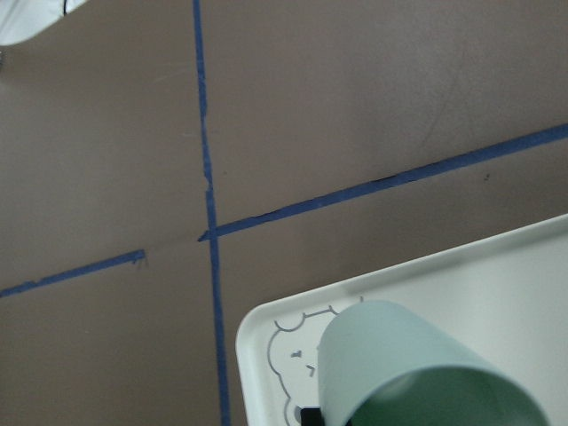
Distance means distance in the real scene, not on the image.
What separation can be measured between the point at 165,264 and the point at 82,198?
6.43 inches

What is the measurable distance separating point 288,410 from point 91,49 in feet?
1.694

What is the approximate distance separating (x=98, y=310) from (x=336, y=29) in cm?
37.9

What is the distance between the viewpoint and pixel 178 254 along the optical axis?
1.349ft

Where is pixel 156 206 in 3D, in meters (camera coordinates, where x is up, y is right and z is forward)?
(0.006, -0.137, 0.438)

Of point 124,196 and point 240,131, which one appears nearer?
point 240,131

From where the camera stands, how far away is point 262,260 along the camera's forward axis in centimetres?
36.6

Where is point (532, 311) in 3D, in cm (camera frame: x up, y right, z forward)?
(-6.5, 16.1, 26.5)

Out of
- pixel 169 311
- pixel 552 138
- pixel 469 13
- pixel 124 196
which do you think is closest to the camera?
pixel 552 138

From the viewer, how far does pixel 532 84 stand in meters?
0.297

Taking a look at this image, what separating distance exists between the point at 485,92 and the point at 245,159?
21.3 centimetres

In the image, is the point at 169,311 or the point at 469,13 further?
the point at 169,311

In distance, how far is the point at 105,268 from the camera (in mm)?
454

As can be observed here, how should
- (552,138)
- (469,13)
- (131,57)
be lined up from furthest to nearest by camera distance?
1. (131,57)
2. (469,13)
3. (552,138)

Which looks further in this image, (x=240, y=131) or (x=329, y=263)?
(x=240, y=131)

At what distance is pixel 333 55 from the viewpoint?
14.96 inches

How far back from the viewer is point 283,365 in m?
0.333

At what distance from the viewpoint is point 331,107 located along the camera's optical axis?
368mm

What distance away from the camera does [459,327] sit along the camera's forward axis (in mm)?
282

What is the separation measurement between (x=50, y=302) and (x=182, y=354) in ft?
0.683

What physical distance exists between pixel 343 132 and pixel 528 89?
0.465ft

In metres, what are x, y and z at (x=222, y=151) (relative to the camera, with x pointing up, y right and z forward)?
(0.061, -0.063, 0.415)

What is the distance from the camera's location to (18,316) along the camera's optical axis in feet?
1.651
